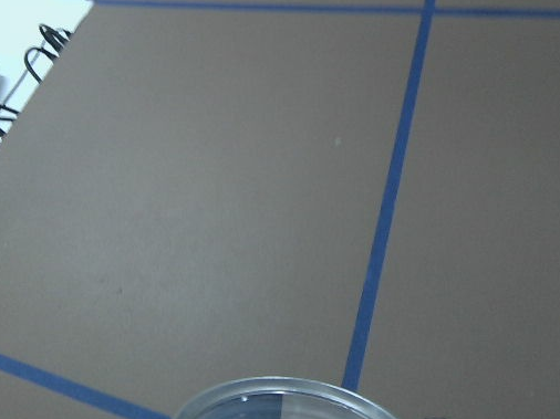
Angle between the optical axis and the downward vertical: 31 degrees
